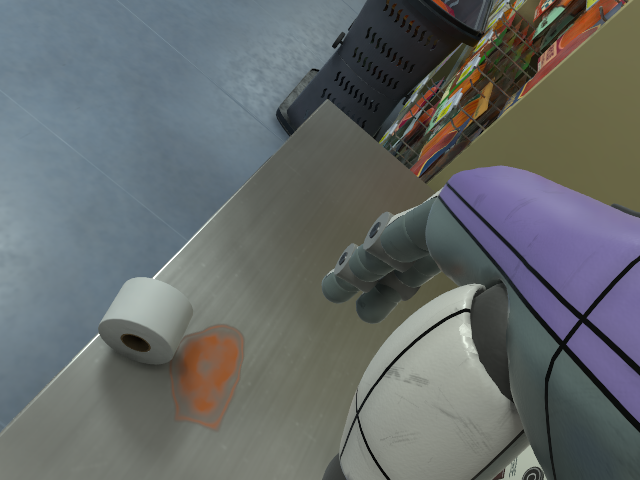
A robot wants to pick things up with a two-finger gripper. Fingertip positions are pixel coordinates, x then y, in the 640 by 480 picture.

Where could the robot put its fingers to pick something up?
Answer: [[102, 301], [187, 345]]

